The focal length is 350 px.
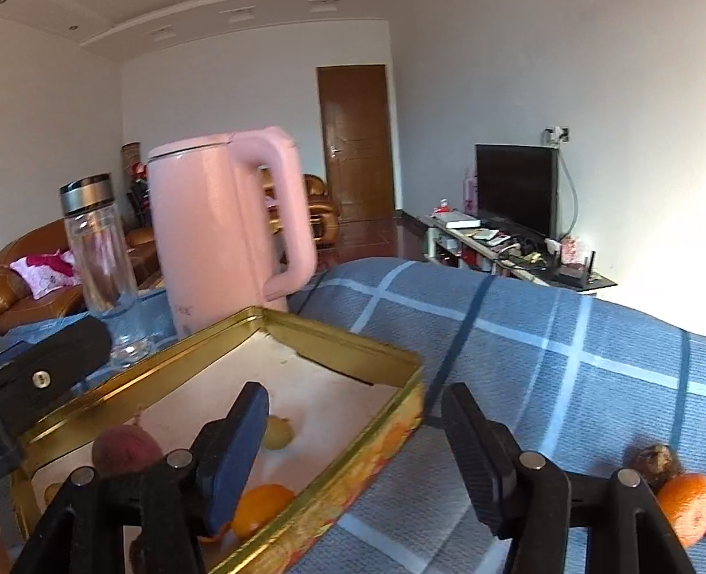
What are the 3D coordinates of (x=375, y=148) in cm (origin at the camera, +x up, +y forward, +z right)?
(174.2, 421.3, 27.7)

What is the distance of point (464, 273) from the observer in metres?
0.359

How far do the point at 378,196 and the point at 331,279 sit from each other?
4181mm

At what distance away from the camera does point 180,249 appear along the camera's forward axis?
12.56 inches

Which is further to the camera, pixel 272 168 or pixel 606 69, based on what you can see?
pixel 606 69

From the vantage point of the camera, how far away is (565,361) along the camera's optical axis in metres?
0.245

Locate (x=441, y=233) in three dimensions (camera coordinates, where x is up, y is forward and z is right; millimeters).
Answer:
(374, 2402, 619)

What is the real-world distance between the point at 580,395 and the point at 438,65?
10.529 ft

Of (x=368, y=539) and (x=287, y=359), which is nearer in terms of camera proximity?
(x=368, y=539)

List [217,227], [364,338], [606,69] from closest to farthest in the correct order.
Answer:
[364,338], [217,227], [606,69]

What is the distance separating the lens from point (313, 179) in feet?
12.670

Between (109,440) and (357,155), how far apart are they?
14.437 ft

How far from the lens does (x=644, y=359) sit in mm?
208

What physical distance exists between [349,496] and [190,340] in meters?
0.200

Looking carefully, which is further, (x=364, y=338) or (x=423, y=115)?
(x=423, y=115)

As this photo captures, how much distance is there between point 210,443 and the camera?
84mm

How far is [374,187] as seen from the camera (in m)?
4.376

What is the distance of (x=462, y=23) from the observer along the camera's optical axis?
79.13 inches

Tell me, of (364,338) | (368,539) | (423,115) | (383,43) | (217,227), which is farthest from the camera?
(383,43)

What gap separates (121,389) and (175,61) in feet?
15.467

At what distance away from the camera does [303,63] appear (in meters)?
3.664

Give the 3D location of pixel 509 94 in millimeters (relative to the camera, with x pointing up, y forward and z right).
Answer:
(1164, 1750, 942)

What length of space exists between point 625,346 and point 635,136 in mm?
1318
